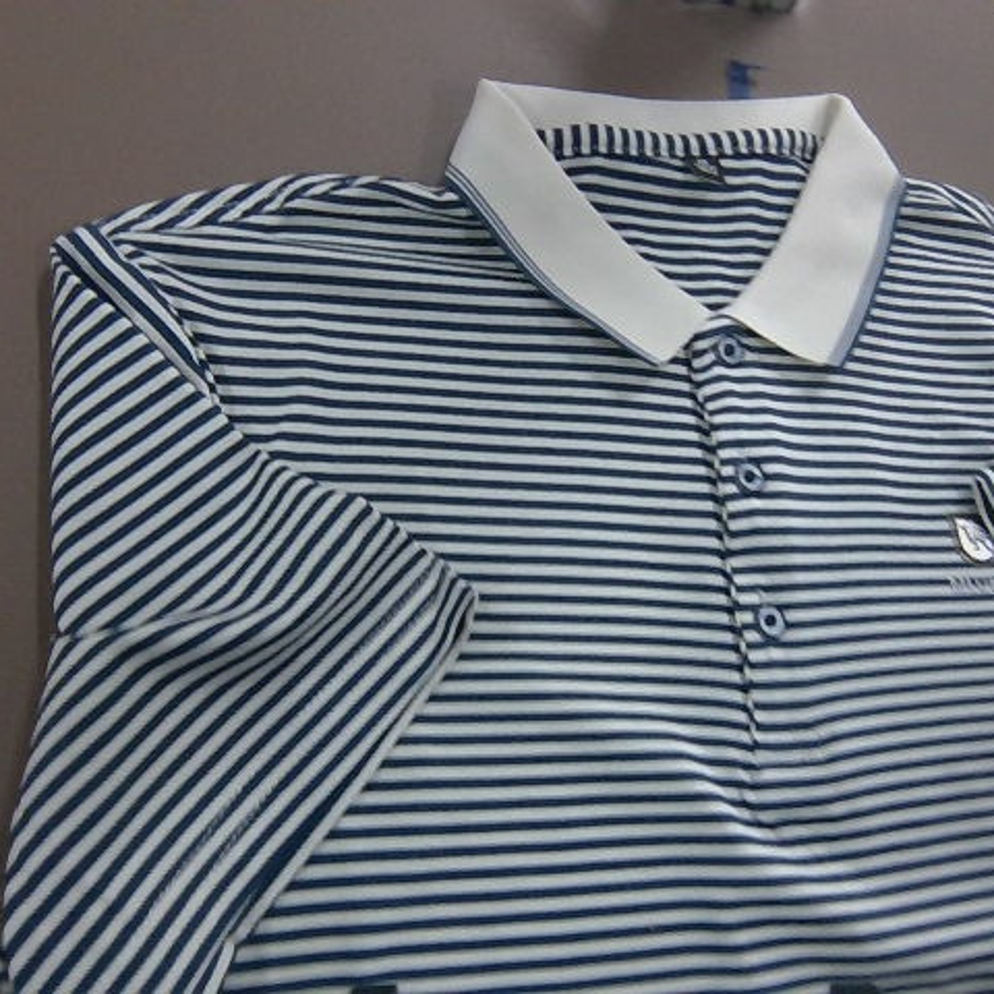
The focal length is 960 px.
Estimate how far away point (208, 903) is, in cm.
24.6
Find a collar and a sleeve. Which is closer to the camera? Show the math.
Collar: pixel (804, 301), depth ~ 35.9 cm
Sleeve: pixel (257, 630), depth ~ 27.1 cm
Comparison: 27.1 < 35.9
Answer: sleeve
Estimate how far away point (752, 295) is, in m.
0.357
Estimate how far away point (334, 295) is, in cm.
31.4
